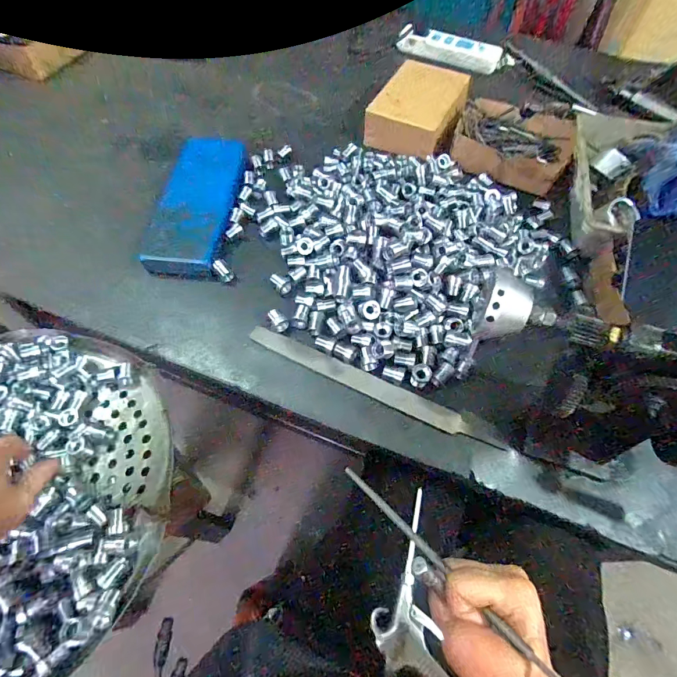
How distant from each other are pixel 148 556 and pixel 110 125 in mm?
723

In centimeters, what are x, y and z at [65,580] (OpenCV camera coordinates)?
(-24.6, 21.8, 34.9)

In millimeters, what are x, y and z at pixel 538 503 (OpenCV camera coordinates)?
(197, 163, 381)

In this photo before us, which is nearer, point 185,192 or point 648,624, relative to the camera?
point 185,192

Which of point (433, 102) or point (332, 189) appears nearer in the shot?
point (332, 189)

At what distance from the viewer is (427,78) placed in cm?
63.8

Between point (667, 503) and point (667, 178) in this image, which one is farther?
point (667, 178)

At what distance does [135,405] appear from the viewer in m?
0.472

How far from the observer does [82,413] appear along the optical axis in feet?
1.491

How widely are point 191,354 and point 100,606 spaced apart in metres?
0.245

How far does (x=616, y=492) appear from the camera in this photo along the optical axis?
0.380 m

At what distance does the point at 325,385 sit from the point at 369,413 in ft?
0.183

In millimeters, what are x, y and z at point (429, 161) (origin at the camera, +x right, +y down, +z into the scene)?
(139, -270, 592)

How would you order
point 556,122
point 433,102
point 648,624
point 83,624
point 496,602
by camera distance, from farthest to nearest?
point 648,624 > point 556,122 > point 433,102 > point 83,624 > point 496,602

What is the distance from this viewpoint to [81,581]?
1.156 ft

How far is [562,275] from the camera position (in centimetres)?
50.8

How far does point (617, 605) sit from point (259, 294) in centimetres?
103.8

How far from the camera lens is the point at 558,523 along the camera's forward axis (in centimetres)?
37.6

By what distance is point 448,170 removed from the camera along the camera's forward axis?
586 millimetres

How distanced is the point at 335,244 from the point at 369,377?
178mm

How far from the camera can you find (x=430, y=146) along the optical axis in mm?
597

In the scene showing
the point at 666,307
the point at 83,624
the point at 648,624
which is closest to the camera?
the point at 83,624

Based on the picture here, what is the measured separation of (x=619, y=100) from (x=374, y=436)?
2.540ft
